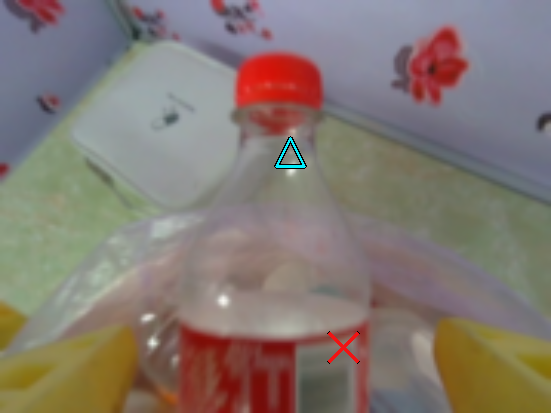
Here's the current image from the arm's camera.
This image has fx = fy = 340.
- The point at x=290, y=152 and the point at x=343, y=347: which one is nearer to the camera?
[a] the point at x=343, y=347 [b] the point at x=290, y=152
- [a] the point at x=343, y=347
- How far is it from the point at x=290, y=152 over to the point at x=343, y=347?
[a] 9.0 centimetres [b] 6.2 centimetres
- [b] 6.2 centimetres
